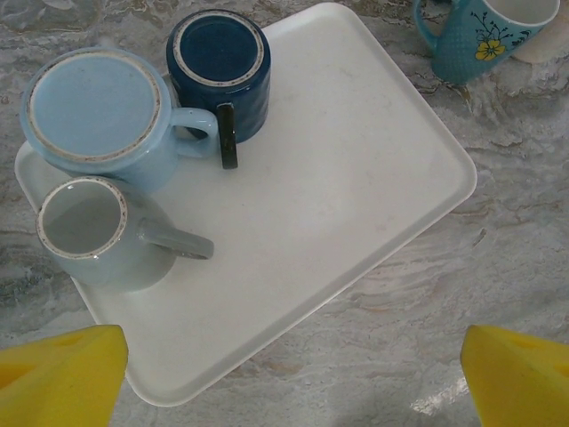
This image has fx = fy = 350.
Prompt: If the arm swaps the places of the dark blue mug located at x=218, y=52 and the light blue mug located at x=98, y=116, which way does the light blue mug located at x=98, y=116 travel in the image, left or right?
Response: right

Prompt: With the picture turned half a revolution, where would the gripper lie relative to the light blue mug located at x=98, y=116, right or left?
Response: left

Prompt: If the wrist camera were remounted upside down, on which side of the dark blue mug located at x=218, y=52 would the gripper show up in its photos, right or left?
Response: left

